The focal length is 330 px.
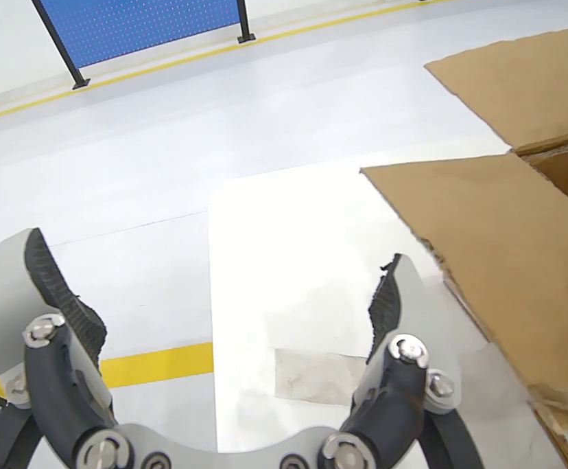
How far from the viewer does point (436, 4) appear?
266.9cm

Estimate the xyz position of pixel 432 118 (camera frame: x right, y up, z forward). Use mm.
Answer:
(702, 553, 1709)

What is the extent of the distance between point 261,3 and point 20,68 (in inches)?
78.08

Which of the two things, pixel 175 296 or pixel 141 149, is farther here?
pixel 141 149

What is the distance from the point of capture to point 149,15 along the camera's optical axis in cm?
230.4

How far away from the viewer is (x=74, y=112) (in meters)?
2.131

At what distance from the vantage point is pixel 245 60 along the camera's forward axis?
2.356 meters

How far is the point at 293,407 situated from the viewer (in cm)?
30.2

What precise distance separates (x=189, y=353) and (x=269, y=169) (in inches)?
35.22

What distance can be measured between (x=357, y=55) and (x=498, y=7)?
3.973 feet

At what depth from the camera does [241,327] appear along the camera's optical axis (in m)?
0.354

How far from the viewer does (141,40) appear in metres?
2.401

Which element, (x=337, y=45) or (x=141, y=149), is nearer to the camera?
(x=141, y=149)

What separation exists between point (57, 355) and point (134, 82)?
109.74 inches

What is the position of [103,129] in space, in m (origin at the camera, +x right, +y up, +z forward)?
(-1.136, 0.674, 1.923)

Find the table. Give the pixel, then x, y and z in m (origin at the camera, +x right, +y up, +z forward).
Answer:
(276, 242), at (-0.010, -0.010, 0.428)

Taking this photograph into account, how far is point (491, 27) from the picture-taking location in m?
2.331

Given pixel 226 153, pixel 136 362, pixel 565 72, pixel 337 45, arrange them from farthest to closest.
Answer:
pixel 337 45
pixel 226 153
pixel 136 362
pixel 565 72
